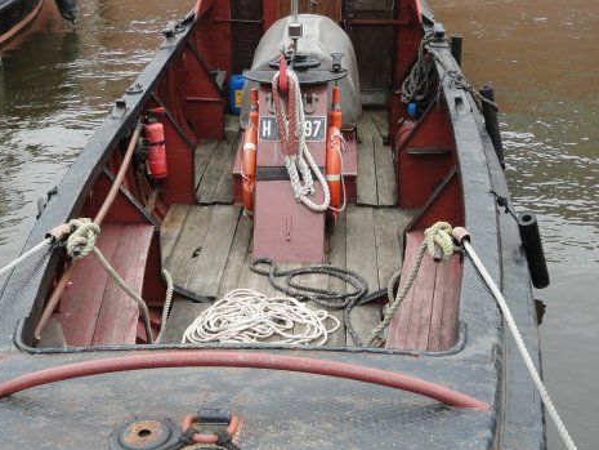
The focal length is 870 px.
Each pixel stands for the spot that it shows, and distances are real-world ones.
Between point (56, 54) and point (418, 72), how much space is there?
7347mm

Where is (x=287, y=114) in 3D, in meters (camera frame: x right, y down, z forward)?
(-0.08, -0.71, 5.73)

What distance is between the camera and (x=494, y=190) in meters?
4.86

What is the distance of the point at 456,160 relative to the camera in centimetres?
526

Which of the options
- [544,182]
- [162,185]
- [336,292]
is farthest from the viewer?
[544,182]

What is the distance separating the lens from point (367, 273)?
559cm

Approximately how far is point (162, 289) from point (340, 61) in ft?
8.50

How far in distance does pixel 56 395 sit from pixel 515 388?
1.73 meters

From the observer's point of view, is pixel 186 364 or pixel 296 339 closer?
pixel 186 364

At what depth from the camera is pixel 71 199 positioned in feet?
14.5

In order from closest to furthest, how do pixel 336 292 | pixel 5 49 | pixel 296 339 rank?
pixel 296 339 → pixel 336 292 → pixel 5 49

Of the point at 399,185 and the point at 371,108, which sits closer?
the point at 399,185

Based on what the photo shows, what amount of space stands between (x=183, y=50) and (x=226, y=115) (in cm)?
94

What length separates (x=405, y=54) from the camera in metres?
8.81

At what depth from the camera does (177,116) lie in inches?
301

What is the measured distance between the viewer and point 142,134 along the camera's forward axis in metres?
6.49

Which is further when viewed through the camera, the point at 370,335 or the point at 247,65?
the point at 247,65

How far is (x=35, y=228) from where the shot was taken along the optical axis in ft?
14.0

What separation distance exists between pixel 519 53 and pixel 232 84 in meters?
5.94

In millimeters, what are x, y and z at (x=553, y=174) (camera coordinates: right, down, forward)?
(2471, -475, 8632)

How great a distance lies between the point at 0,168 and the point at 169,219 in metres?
3.26

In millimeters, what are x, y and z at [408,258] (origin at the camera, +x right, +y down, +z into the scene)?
(686, 217, 5478)

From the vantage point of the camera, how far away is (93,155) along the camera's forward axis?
500cm
